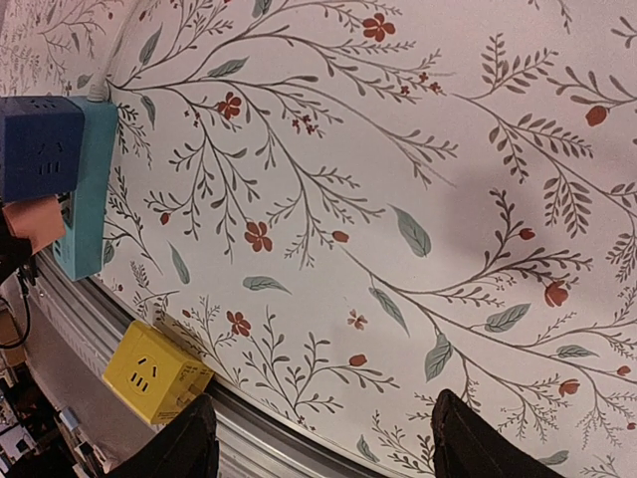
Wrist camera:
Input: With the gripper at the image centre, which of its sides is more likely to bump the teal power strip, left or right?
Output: left
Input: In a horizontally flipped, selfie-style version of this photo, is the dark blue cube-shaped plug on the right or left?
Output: right
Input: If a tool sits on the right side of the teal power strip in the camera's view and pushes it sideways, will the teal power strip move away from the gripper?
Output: yes
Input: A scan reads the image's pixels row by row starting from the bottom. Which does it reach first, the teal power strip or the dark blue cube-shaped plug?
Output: the teal power strip
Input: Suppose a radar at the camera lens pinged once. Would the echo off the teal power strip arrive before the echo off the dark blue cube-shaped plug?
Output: no
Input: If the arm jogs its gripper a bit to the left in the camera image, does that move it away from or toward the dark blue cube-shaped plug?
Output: toward
